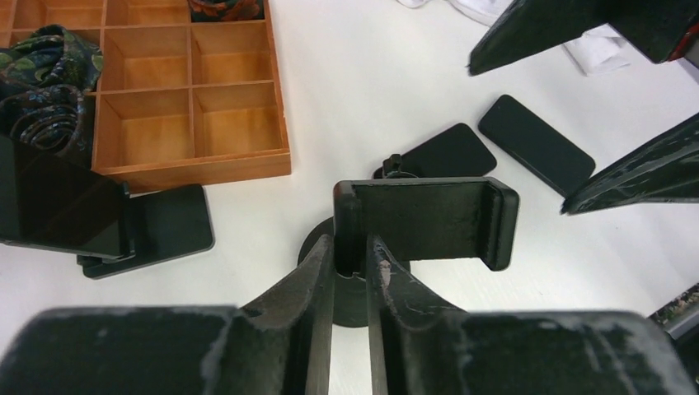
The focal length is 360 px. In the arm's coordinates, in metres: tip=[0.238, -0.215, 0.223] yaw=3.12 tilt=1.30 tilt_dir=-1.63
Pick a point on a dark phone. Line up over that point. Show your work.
Dark phone: pixel (518, 131)
Spot straight below the gripper: (350, 242)
Error right in the image ≈ 0.235 m
Error up in the image ≈ 0.209 m
Image right, in the arm's axes = (cos(yaw), sin(yaw)) = (cos(3.12), sin(3.12)) = (-1.000, 0.022)
Image up, in the arm's axes = (-sin(yaw), cos(yaw)) = (-0.022, -1.000)
Move = error right × image right + error up × image up = 0.235 × (-1.000, 0.022) + 0.209 × (-0.022, -1.000) = (-0.240, -0.204) m
Target = tip + move = (0.238, -0.215) + (-0.240, -0.204) = (-0.002, -0.419) m
Distance to move = √((-0.240)² + (-0.204)²) = 0.315 m
Lined up before moving (within 0.02 m)? 0.315 ≥ 0.02, so no
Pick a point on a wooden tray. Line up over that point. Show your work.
Wooden tray: pixel (173, 102)
Spot straight below the gripper: (350, 242)
Error right in the image ≈ -0.163 m
Error up in the image ≈ 0.201 m
Image right, in the arm's axes = (cos(yaw), sin(yaw)) = (cos(3.12), sin(3.12)) = (-1.000, 0.022)
Image up, in the arm's axes = (-sin(yaw), cos(yaw)) = (-0.022, -1.000)
Move = error right × image right + error up × image up = -0.163 × (-1.000, 0.022) + 0.201 × (-0.022, -1.000) = (0.159, -0.205) m
Target = tip + move = (0.238, -0.215) + (0.159, -0.205) = (0.397, -0.420) m
Distance to move = √(0.159² + (-0.205)²) = 0.259 m
Lined up before moving (within 0.02 m)? 0.259 ≥ 0.02, so no
